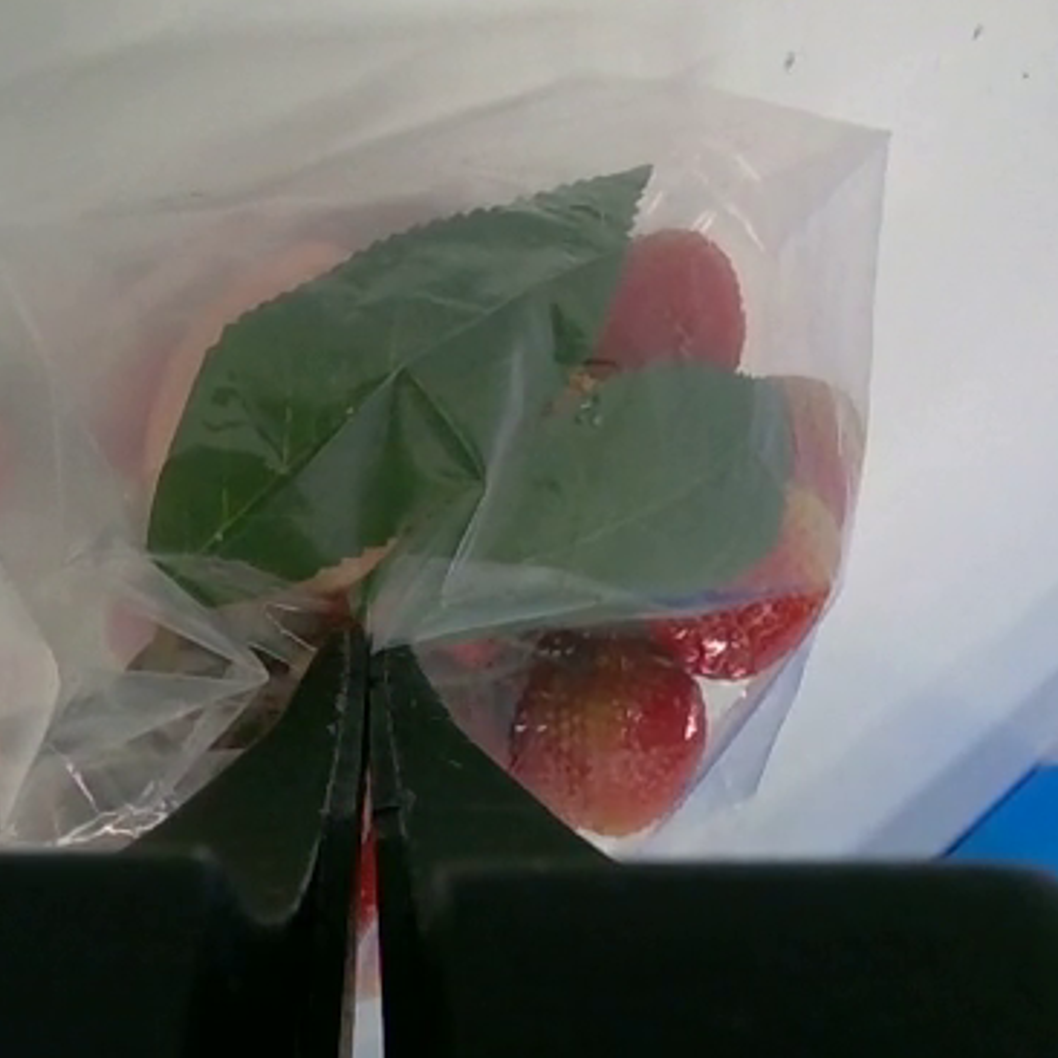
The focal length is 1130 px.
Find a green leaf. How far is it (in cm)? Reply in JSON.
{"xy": [357, 403], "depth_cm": 15.4}
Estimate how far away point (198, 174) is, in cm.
19.1
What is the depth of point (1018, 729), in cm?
52.6
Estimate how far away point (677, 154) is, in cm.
26.3
